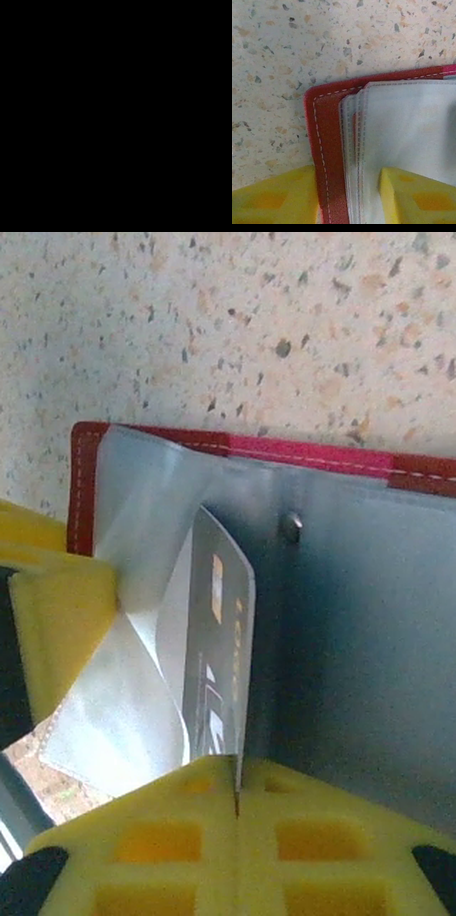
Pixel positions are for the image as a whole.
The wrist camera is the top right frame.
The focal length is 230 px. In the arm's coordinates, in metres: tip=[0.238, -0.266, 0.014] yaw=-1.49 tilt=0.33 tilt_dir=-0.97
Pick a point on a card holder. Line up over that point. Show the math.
Card holder: at (327, 130)
Spot straight below the gripper: (350, 177)
Error right in the picture ~ -0.009 m
Error up in the picture ~ 0.024 m
Picture right, in the arm's axes = (cos(yaw), sin(yaw)) = (cos(-1.49), sin(-1.49)) = (0.081, -0.997)
Picture up, in the arm's axes = (-sin(yaw), cos(yaw)) = (0.997, 0.081)
Move = error right * picture right + error up * picture up = -0.009 * (0.081, -0.997) + 0.024 * (0.997, 0.081) = (0.023, 0.011) m
New position = tip + move = (0.238, -0.266) + (0.023, 0.011) = (0.261, -0.255) m
Distance to move = sqrt(0.023**2 + 0.011**2) = 0.025 m
Lined up before the move (within 0.02 m)? 0.025 >= 0.02, so no
